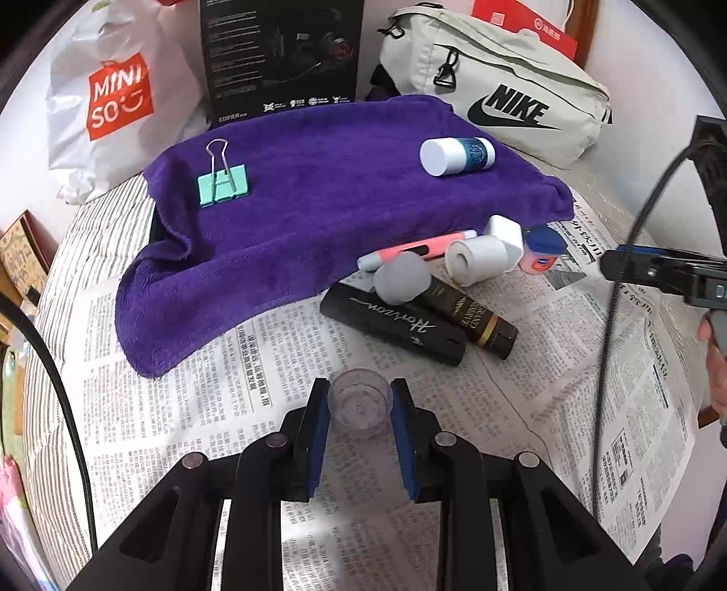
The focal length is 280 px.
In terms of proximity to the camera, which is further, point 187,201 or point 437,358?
point 187,201

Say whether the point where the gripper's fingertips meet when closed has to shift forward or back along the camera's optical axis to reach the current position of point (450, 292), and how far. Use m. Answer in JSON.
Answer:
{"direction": "forward", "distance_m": 0.025}

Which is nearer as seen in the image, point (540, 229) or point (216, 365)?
point (216, 365)

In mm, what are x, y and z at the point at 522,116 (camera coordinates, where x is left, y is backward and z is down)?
(-227, -264, -278)

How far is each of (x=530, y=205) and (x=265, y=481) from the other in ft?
0.84

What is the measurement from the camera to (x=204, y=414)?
12.0cm

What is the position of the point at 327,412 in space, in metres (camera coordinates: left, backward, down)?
(0.013, -0.109, 0.039)

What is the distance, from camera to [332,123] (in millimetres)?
257

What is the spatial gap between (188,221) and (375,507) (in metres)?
0.21

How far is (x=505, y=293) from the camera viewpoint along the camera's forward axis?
6.76 inches

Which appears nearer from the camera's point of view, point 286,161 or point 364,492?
point 364,492

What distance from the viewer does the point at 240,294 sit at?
13.8cm

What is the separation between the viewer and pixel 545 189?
0.19 meters

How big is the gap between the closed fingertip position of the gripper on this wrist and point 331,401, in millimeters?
17

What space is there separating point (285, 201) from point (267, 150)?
99 mm

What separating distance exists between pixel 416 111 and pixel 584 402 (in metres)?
0.35

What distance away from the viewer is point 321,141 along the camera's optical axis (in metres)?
0.26

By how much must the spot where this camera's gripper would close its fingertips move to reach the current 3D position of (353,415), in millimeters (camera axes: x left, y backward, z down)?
(2, 12, 10)

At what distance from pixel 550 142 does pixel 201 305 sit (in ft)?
1.55

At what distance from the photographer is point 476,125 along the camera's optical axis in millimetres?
298

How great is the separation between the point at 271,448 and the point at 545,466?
8.2cm

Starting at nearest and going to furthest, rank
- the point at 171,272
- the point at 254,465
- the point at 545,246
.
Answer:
the point at 254,465 → the point at 171,272 → the point at 545,246

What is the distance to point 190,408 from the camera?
0.12m

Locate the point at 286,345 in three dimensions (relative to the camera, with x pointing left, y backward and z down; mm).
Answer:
(39, -144, 16)

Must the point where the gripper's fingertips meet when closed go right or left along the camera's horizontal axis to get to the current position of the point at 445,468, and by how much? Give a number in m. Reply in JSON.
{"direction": "right", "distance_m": 0.025}

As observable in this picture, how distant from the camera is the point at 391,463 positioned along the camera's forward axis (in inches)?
4.46

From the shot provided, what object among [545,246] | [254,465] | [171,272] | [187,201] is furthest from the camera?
[187,201]
